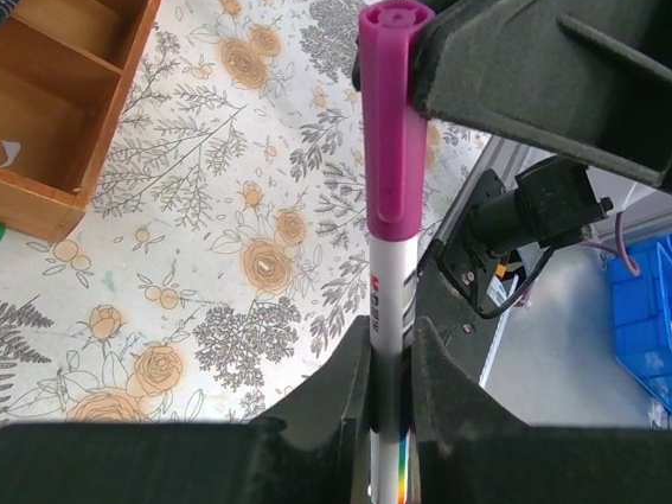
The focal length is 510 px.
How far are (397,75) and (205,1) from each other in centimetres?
40.1

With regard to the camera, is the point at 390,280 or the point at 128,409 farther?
the point at 128,409

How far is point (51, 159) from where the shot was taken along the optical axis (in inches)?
12.07

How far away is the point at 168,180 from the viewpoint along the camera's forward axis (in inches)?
13.86

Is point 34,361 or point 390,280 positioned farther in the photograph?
point 34,361

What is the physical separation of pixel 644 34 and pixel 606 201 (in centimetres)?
38.1

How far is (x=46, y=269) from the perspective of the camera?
0.953 ft

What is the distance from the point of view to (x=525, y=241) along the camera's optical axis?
524 millimetres

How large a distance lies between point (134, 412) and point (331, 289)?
169mm

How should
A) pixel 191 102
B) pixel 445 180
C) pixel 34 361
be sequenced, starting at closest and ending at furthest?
1. pixel 34 361
2. pixel 191 102
3. pixel 445 180

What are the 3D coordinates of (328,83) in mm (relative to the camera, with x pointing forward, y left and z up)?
(491, 5, 161)

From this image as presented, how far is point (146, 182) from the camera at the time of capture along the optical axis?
342mm

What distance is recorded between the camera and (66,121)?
0.319 metres

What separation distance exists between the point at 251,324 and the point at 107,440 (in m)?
0.328

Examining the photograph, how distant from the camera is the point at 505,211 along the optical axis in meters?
0.524

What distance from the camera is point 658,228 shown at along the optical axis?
0.756 m

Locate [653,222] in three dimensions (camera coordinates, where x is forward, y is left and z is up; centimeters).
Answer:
(75.5, -50.7, 4.8)

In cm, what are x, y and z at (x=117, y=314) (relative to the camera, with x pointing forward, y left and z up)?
(30.5, 12.2, -3.6)

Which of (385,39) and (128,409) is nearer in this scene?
(385,39)

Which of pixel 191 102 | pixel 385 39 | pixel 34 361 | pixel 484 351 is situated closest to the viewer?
pixel 385 39

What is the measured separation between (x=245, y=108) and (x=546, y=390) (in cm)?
45.2

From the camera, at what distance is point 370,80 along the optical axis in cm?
8.1

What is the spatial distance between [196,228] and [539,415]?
0.426 metres
